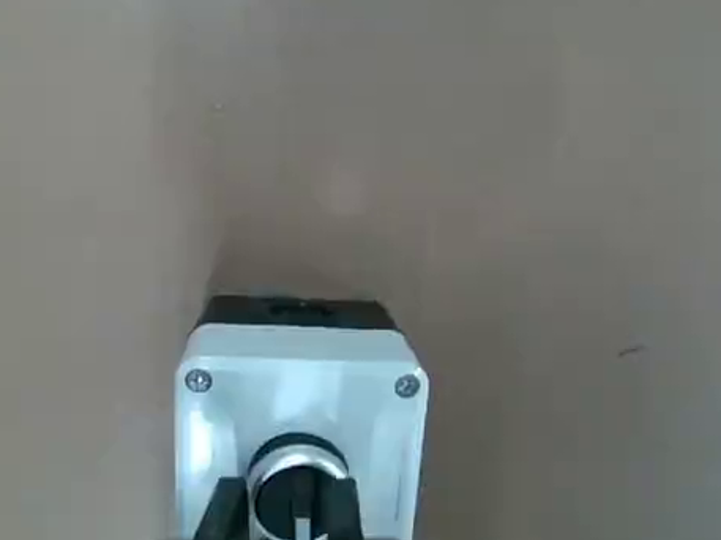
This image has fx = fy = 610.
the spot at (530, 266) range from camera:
23.8cm
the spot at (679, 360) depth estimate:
25.6cm
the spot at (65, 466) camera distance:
23.0cm
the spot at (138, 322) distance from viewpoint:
22.2cm
